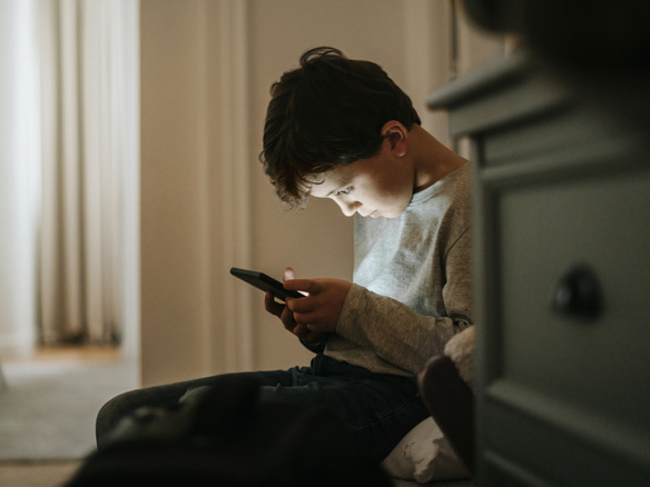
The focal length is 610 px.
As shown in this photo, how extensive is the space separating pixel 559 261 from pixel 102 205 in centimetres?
413

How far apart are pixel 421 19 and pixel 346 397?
1.07 m

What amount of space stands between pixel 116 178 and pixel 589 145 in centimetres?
410

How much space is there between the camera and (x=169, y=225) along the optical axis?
1.52 m

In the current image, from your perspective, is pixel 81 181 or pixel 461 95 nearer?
pixel 461 95

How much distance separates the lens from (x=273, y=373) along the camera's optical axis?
1.05 meters

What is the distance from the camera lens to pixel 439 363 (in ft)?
2.05

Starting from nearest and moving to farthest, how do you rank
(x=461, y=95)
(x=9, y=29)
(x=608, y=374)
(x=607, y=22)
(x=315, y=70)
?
(x=607, y=22), (x=608, y=374), (x=461, y=95), (x=315, y=70), (x=9, y=29)

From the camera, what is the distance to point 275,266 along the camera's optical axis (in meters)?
1.55

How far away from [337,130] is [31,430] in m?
1.75

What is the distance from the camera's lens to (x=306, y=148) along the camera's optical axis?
99 cm

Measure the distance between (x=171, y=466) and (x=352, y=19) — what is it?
53.1 inches

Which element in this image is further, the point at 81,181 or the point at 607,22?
the point at 81,181

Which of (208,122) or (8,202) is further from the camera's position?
(8,202)

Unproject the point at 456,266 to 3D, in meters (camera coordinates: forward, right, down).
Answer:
(0.88, 0.19, 0.03)

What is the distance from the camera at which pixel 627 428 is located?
1.30 ft

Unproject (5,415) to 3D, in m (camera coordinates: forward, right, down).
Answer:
(2.33, -1.24, 0.67)

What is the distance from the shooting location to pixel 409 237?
40.5 inches

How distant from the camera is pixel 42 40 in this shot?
4034 mm

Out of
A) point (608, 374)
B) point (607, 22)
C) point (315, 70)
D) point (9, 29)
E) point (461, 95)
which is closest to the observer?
point (607, 22)

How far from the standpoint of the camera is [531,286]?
47cm

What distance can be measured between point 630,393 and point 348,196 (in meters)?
0.73

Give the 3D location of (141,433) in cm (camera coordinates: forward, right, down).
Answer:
(47, -14, 15)
